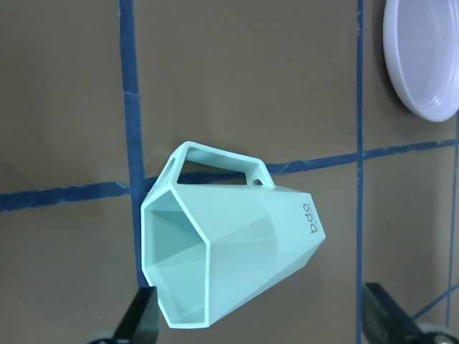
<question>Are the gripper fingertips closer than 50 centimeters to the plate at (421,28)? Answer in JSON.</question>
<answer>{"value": true}</answer>
